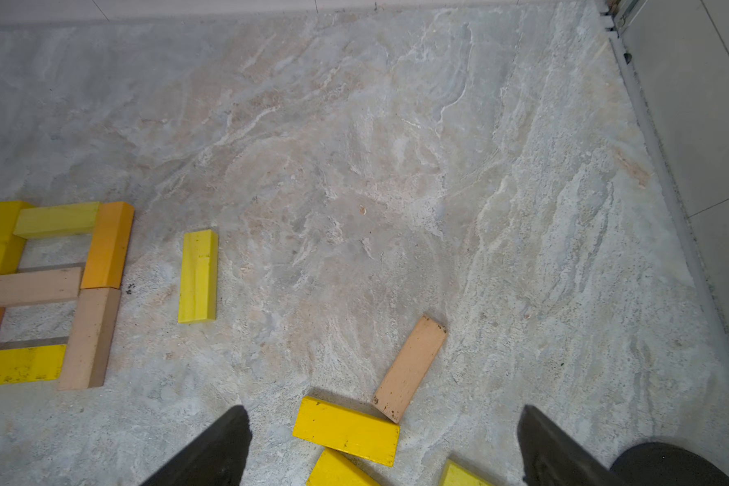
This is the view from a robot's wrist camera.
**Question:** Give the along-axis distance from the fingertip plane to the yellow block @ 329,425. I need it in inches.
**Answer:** Approx. 3.7 inches.

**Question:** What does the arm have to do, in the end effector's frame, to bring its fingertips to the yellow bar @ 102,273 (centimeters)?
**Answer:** In the tool frame, the offset from the fingertips to the yellow bar @ 102,273 is 29.2 centimeters left, 5.2 centimeters down and 18.8 centimeters forward.

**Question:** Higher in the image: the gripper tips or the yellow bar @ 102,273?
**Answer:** In the image, the yellow bar @ 102,273 appears higher than the gripper tips.

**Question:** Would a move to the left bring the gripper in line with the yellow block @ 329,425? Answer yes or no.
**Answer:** yes

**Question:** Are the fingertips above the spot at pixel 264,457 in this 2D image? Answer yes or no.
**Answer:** Yes.

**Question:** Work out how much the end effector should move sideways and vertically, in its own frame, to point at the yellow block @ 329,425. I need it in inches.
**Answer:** It's 1.8 inches left and 5.6 inches down in the gripper's frame.

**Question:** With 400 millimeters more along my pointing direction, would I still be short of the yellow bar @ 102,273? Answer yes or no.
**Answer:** no

